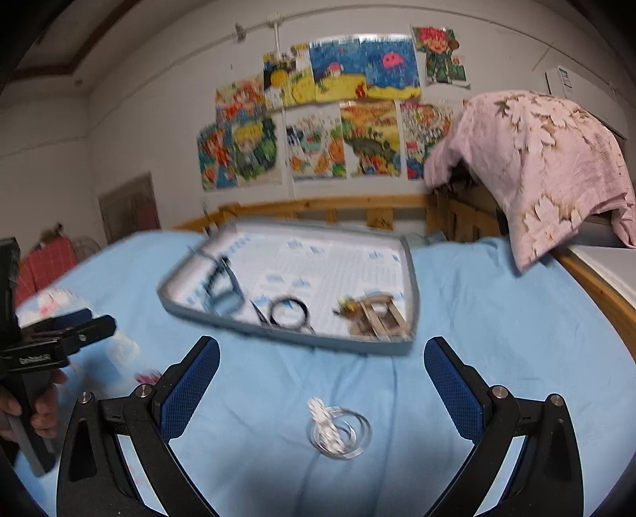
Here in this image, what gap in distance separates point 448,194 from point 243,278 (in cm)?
85.2

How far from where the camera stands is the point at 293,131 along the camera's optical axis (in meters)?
1.019

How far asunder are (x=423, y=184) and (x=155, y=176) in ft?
5.249

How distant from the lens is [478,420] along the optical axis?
0.173ft

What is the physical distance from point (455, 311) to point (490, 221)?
17.50 inches

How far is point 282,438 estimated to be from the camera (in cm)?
16.0

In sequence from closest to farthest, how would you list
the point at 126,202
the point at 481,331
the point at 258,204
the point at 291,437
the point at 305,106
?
the point at 291,437 → the point at 481,331 → the point at 305,106 → the point at 258,204 → the point at 126,202

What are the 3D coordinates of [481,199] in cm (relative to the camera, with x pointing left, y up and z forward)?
(-49.3, 20.9, 60.9)

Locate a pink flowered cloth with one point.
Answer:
(549,159)

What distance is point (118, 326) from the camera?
0.269 meters

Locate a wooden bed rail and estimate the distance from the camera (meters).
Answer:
(318,209), 1.096 meters

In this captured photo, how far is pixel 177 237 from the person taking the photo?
44.8cm

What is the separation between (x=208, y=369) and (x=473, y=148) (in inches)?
23.43

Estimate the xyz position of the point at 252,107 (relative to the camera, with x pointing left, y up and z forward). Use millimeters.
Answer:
(340, 802, 997)

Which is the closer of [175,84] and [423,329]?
[423,329]

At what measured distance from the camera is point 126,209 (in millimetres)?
1438

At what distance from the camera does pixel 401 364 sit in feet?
0.738

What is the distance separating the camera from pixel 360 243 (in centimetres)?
43.9

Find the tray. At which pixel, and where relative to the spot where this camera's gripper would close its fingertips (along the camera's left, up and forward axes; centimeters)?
[410,278], offset (-12.4, 2.2, 19.6)

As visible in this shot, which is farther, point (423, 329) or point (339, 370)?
point (423, 329)
